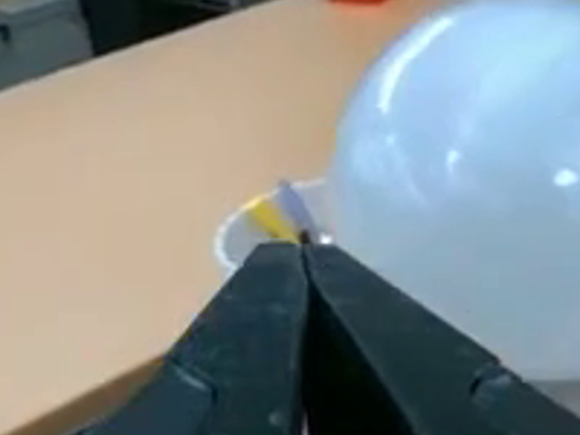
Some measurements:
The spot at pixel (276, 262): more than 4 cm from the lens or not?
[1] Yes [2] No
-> [1] Yes
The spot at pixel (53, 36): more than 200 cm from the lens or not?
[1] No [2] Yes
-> [2] Yes
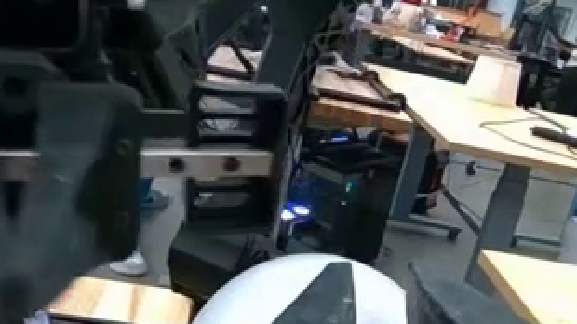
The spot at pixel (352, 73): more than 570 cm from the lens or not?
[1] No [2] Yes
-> [1] No
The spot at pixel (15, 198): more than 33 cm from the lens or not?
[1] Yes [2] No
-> [2] No
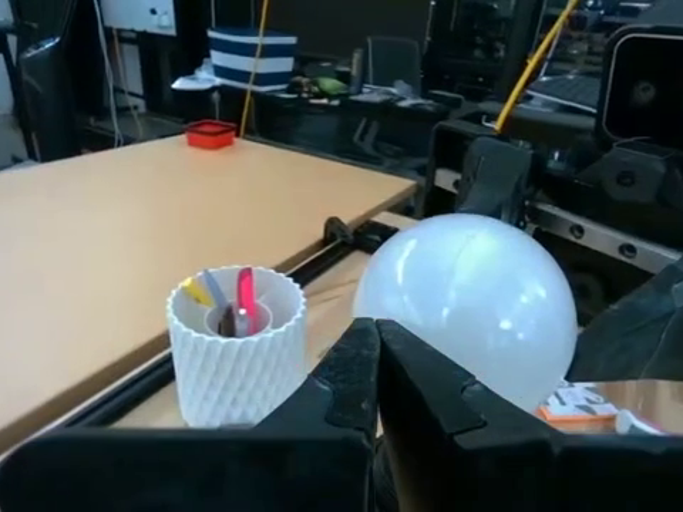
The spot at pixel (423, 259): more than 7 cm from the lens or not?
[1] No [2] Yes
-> [2] Yes
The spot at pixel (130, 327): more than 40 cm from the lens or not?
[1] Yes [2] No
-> [1] Yes
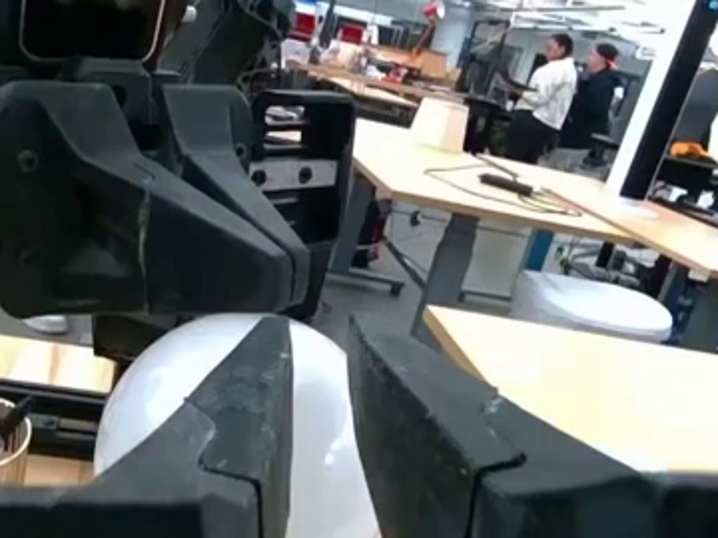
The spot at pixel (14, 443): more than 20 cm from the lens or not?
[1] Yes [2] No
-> [1] Yes
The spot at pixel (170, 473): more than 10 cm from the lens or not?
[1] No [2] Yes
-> [1] No
